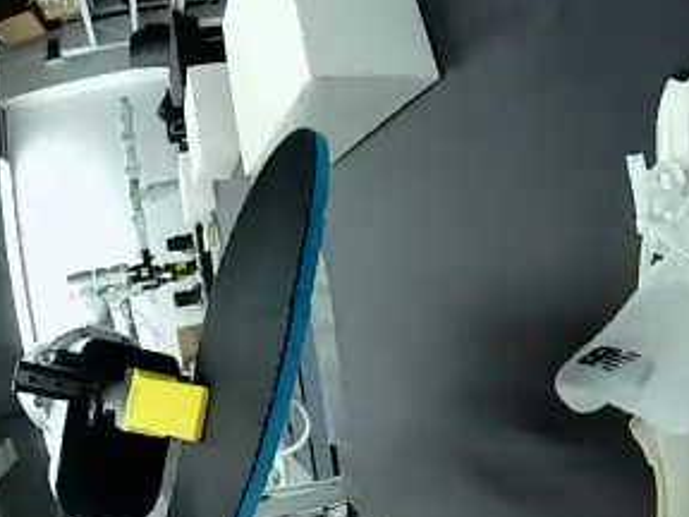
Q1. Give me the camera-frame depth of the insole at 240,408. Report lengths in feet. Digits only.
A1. 0.5

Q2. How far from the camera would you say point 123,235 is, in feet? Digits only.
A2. 14.5

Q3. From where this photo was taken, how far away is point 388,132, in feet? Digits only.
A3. 2.1

